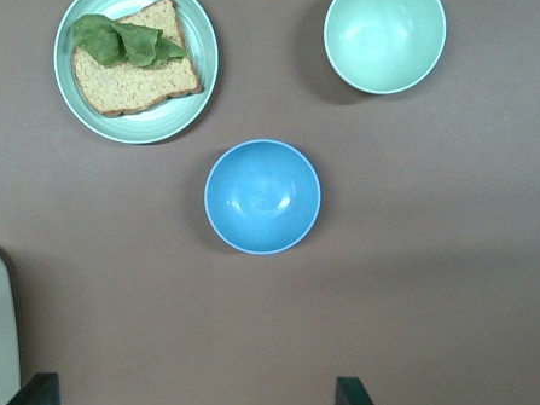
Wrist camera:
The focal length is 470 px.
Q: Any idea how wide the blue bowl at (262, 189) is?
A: My estimate is 14 centimeters.
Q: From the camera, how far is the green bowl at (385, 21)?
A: Estimated at 56 centimeters.
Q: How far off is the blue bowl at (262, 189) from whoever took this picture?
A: Somewhere near 59 centimeters.
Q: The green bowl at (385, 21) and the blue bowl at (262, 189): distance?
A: Around 25 centimeters, point to point.
